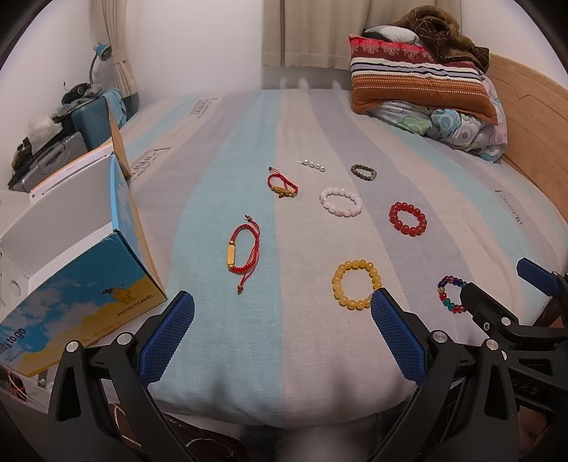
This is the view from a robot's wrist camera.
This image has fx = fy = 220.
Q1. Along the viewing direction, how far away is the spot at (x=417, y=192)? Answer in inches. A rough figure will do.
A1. 15 in.

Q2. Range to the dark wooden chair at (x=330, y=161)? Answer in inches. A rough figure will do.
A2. I can't tell, because I don't see any dark wooden chair.

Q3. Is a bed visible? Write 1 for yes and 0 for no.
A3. 1

